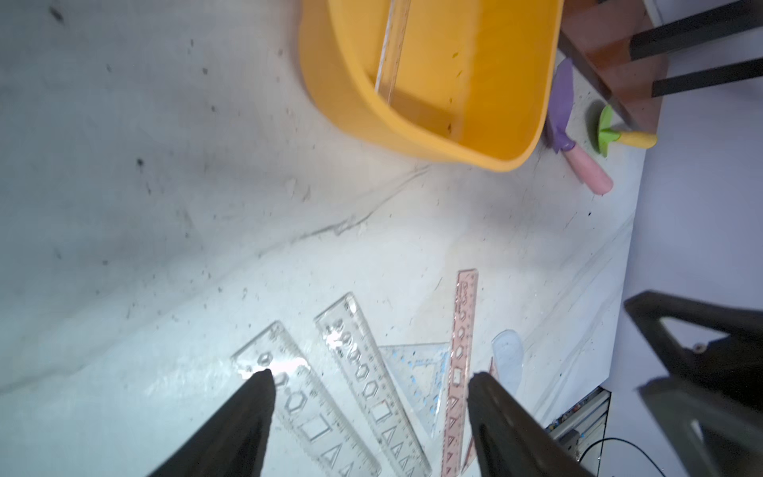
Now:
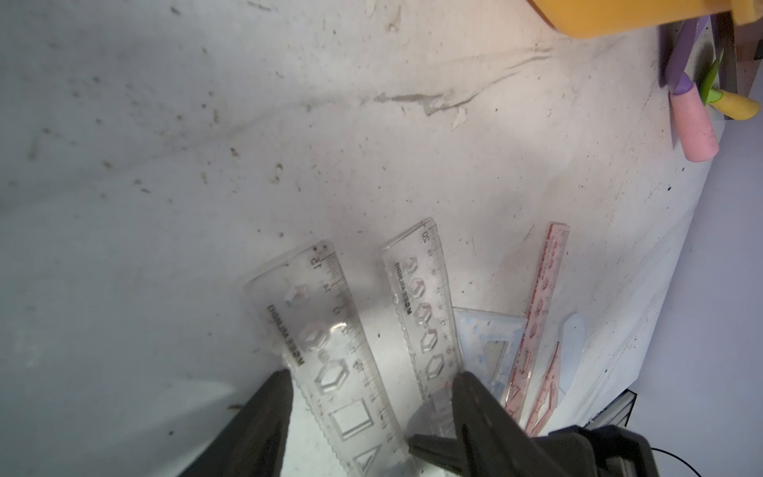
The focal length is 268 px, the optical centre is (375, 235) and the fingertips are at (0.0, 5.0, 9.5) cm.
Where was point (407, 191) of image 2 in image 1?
[330, 281]
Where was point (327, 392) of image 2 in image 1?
[294, 413]
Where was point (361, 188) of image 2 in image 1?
[298, 287]
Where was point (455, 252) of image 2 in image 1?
[374, 310]
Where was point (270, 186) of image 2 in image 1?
[241, 301]
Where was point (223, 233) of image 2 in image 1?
[216, 332]
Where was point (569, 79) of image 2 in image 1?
[450, 176]
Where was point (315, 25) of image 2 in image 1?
[259, 215]
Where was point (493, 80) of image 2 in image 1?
[384, 199]
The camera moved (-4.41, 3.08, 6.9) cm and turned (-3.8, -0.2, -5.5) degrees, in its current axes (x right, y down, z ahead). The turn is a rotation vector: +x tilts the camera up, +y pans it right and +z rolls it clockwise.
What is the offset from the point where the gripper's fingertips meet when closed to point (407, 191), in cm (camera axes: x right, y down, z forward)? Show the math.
In image 1: (330, 281)
Lens distortion: small
Corrected for the turn = (330, 281) rotated by (3.8, 0.2, 5.5) degrees = (328, 258)
Disparity in x = 328 − 407 = -79 px
Pixels from centre = 328 − 375 = -47 px
Depth = (focal length × move right − pixels from centre × move ahead) / disparity = (268 × (-4.41) − (-47) × 6.9) / (-79) = (-1181.88 − (-324.3)) / (-79) = -857.58 / (-79) = 10.9 cm
Right of the camera ≈ 1.3 cm
Down from the camera ≈ -1.6 cm
From the fingertips = (right, down, depth) − fingertips = (1.3, -1.6, 10.9) − (0.0, 5.0, 9.5) = (1.3, -6.6, 1.4) cm
Between the fingers? no
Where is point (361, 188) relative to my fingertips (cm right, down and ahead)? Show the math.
In image 1: (298, 287)
Lens distortion: small, but non-square pixels can throw off triangulation
Estimated depth ≈ 9.7 cm
Right of the camera = (x − centre x) × depth / focal length = (361 − 375) × 9.7 / 268 = -0.5 cm
Down from the camera = (y − centre y) × depth / focal length = (188 − 235) × 9.7 / 268 = -1.7 cm
From the fingertips = (right, down, depth) − fingertips = (-0.5, -1.7, 9.7) − (0.0, 5.0, 9.5) = (-0.5, -6.7, 0.2) cm
Between the fingers? no
